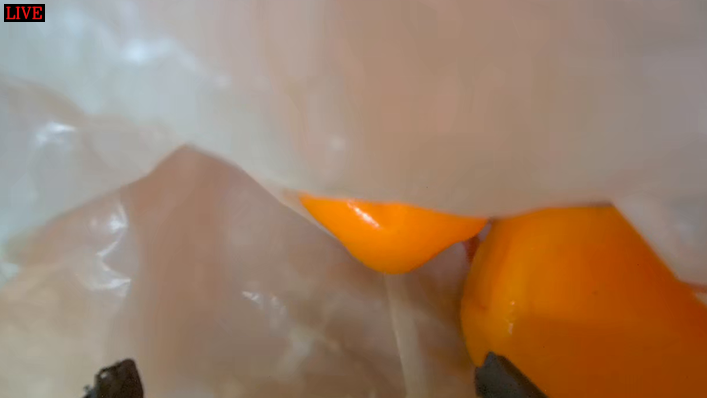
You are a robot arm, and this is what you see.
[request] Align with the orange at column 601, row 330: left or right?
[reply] Right
